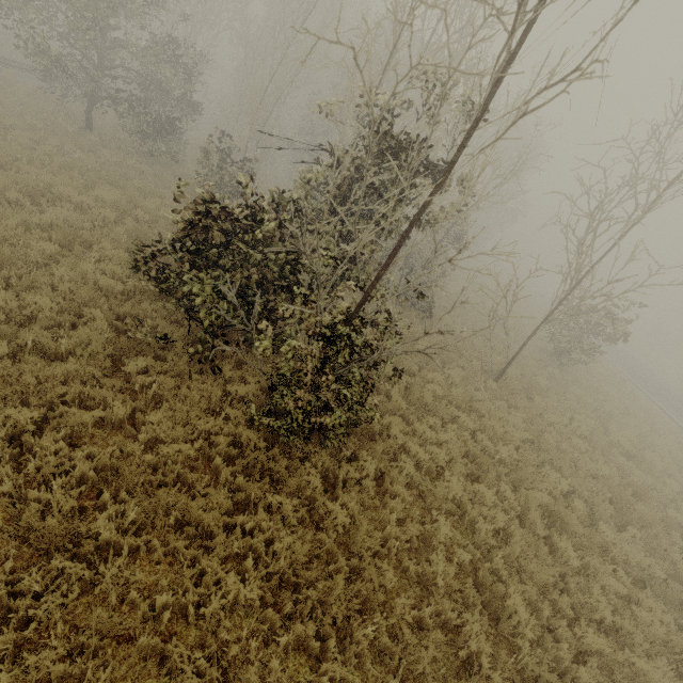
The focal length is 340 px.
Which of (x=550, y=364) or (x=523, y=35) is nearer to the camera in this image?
(x=523, y=35)

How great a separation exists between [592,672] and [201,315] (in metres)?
8.53

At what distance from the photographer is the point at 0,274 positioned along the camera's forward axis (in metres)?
7.05

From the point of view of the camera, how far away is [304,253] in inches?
172

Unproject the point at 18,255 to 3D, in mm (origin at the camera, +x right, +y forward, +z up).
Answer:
(-6938, 7340, 1846)

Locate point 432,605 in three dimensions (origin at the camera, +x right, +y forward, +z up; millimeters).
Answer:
(1360, 5090, -3937)

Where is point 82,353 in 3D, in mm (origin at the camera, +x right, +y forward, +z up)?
(-4532, 5980, -215)

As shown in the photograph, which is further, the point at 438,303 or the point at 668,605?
the point at 438,303

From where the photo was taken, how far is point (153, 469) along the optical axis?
5391mm

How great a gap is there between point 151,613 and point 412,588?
3798mm

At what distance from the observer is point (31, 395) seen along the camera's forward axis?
16.5 ft

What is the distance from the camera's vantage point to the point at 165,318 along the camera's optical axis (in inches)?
329

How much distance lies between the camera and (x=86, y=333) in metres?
6.40

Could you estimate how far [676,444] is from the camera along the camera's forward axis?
1535 centimetres

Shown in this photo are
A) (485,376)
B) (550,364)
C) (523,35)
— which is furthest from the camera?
(550,364)

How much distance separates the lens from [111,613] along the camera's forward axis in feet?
12.7

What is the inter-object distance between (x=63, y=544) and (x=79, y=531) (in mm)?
371

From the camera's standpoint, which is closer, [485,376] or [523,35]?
[523,35]

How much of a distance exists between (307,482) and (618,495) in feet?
31.9

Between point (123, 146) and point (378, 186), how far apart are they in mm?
18498

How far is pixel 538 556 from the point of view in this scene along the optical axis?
6.85m

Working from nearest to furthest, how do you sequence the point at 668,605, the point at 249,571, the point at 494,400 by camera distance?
the point at 249,571
the point at 668,605
the point at 494,400
